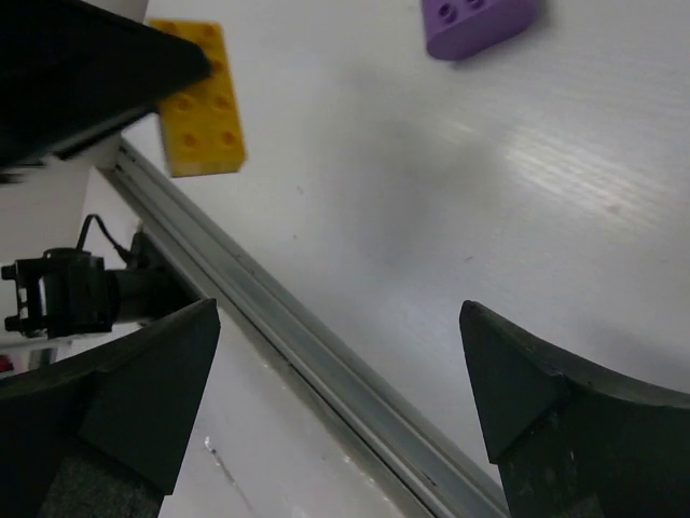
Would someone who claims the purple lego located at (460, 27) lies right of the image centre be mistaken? no
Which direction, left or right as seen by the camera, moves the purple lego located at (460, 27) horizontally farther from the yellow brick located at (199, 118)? right
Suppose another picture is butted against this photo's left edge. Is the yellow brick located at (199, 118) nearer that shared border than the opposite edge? yes
